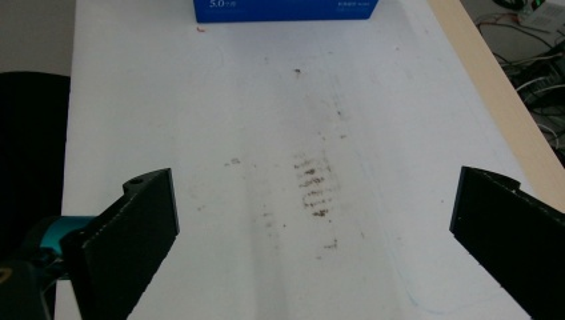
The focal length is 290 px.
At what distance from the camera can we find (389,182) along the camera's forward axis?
12.61 inches

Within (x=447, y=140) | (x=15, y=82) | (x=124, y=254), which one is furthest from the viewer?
(x=15, y=82)

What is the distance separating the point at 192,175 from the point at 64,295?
0.143 metres

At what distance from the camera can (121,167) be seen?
0.287 m

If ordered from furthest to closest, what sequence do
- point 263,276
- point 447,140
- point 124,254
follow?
1. point 447,140
2. point 263,276
3. point 124,254

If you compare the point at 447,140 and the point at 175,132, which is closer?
the point at 175,132

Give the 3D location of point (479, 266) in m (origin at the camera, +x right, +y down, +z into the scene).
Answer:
(0.203, 0.110, 0.296)

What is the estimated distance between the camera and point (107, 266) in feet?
0.210

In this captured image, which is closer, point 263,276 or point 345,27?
point 263,276

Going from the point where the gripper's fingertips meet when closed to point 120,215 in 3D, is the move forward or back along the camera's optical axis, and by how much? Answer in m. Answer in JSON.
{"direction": "back", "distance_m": 0.044}

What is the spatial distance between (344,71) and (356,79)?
0.74 inches

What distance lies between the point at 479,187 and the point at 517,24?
82.49 inches

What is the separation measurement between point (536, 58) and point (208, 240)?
5.337 feet

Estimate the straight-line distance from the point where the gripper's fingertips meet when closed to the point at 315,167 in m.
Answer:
0.204

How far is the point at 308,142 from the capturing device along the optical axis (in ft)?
1.070

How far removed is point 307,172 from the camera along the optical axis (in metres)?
0.311

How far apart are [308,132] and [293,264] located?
14.3cm

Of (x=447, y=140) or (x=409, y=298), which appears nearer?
(x=409, y=298)

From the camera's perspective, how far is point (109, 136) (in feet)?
0.977

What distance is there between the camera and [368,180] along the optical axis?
1.042ft

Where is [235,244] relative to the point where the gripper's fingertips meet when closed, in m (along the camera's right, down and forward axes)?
(-0.053, 0.074, 0.160)

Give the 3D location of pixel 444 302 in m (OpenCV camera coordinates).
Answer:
(0.157, 0.138, 0.278)

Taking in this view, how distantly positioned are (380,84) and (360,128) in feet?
0.250

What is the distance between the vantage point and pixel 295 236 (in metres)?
0.283

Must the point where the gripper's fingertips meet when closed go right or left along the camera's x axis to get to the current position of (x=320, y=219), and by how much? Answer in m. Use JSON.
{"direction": "right", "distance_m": 0.030}

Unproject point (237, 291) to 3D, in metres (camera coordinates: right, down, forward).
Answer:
(-0.039, 0.117, 0.257)

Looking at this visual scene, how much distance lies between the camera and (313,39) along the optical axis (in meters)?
0.390
